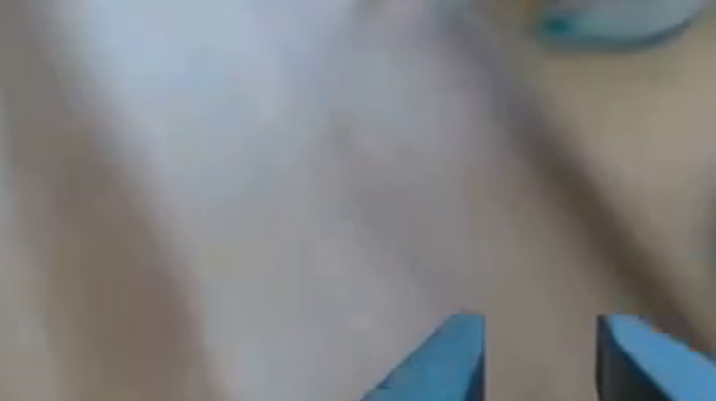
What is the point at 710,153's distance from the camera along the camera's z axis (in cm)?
21.6

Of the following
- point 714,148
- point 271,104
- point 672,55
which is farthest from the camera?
point 271,104

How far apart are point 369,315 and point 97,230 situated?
0.309ft

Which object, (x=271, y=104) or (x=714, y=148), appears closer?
(x=714, y=148)

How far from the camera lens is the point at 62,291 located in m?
0.251

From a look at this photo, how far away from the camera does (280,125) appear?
28.7 centimetres

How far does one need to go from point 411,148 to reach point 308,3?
8.8cm

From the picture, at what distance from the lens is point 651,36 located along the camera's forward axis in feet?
0.780

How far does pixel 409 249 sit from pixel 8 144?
145 millimetres

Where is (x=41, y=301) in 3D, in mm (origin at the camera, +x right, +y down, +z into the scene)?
(-95, 31, 250)

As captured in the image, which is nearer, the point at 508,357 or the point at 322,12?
the point at 508,357

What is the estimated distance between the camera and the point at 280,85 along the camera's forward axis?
0.976 feet

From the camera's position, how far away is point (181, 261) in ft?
0.836

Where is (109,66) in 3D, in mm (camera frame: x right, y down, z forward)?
(-92, -50, 306)

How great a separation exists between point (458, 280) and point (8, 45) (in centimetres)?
19.7

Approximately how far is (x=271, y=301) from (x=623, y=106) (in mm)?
126

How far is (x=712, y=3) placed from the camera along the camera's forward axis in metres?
0.253

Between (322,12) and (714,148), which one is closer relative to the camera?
(714,148)

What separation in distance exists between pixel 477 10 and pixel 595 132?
62mm

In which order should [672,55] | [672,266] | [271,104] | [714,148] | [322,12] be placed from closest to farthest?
[672,266]
[714,148]
[672,55]
[271,104]
[322,12]

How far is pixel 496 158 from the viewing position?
0.897 feet

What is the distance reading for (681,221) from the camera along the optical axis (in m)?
0.203

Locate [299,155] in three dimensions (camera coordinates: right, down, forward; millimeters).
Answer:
(-19, -16, 278)
